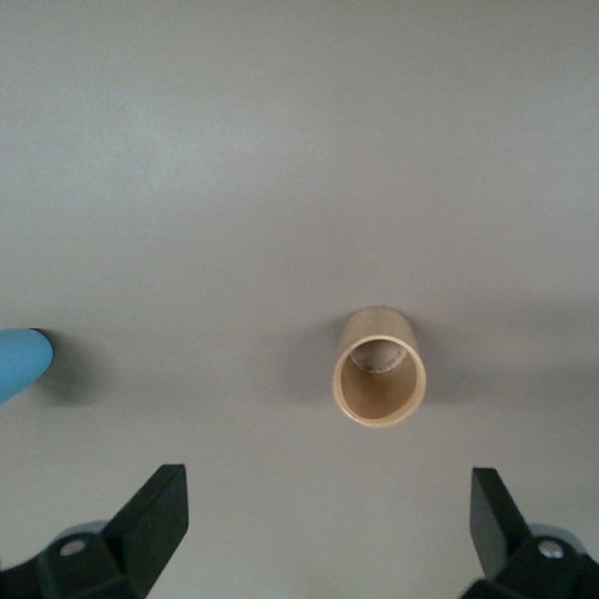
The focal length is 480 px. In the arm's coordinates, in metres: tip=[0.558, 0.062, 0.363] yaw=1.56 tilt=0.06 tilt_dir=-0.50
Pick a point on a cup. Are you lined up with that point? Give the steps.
Cup: pixel (4, 371)
Spot straight below the gripper: (362, 300)
Offset right in the image ≈ -0.338 m
Offset up in the image ≈ -0.051 m
Image right, in the arm's axes = (cos(yaw), sin(yaw)) = (cos(1.56), sin(1.56)) = (0.011, 1.000)
Image up, in the arm's axes = (-sin(yaw), cos(yaw)) = (-1.000, 0.011)
Move = offset right × image right + offset up × image up = -0.338 × (0.011, 1.000) + (-0.051) × (-1.000, 0.011) = (0.047, -0.339) m
Target = tip + move = (0.558, 0.062) + (0.047, -0.339) = (0.605, -0.277) m
Length of the move = √(0.047² + (-0.339)²) = 0.342 m
Lined up (within 0.02 m)? 0.342 ≥ 0.02, so no
